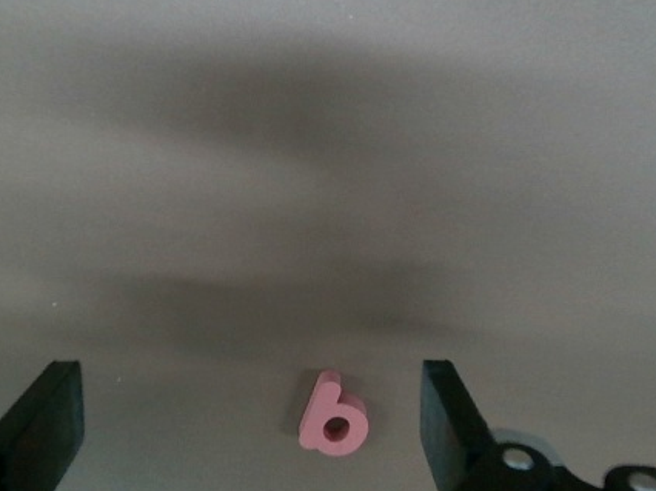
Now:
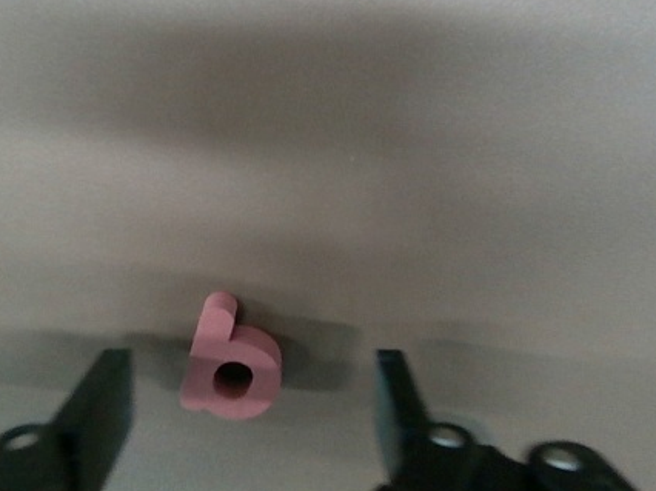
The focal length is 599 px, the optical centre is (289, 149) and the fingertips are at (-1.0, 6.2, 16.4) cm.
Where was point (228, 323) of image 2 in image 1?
[336, 392]
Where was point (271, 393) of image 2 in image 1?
[363, 436]
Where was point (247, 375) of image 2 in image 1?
[346, 425]
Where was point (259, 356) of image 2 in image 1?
[355, 413]
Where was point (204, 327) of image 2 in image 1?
[317, 394]
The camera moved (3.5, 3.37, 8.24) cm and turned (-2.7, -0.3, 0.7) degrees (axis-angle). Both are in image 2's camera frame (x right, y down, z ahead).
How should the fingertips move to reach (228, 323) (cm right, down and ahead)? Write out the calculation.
Match in image 1: (336, 392)
Lens distortion: small
Without the rotation = (336, 392) rotated by (2.7, 0.3, -0.7) degrees = (341, 359)
Disparity in x = 341 - 228 = 113 px
Pixels from centre = 341 - 289 = 52 px
Depth = (focal length × move right - pixels from centre × move ahead) / disparity = (599 × 3.5 - 52 × 8.24) / 113 = (2096.5 - 428.48) / 113 = 1668.02 / 113 = 14.8 cm
Right of the camera = (x - centre x) × depth / focal length = (228 - 289) × 14.8 / 599 = -1.5 cm
Down from the camera = (y - centre y) × depth / focal length = (323 - 149) × 14.8 / 599 = 4.3 cm
Offset = (right, down, depth) - fingertips = (-1.5, 4.3, 14.8) - (-1.0, 6.2, 16.4) = (-0.5, -1.9, -1.6) cm
If I closed now, would that point be between the fingertips? no
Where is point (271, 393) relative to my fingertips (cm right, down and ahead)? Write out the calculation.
Match in image 1: (363, 436)
Lens distortion: small
Without the rotation = (363, 436) rotated by (2.7, 0.3, -0.7) degrees = (368, 401)
Disparity in x = 368 - 271 = 97 px
Pixels from centre = 368 - 289 = 79 px
Depth = (focal length × move right - pixels from centre × move ahead) / disparity = (599 × 3.5 - 79 × 8.24) / 97 = (2096.5 - 650.96) / 97 = 1445.54 / 97 = 14.9 cm
Right of the camera = (x - centre x) × depth / focal length = (271 - 289) × 14.9 / 599 = -0.4 cm
Down from the camera = (y - centre y) × depth / focal length = (393 - 149) × 14.9 / 599 = 6.1 cm
Offset = (right, down, depth) - fingertips = (-0.4, 6.1, 14.9) - (-1.0, 6.2, 16.4) = (0.6, -0.1, -1.5) cm
If I closed now, would that point be between the fingertips? yes
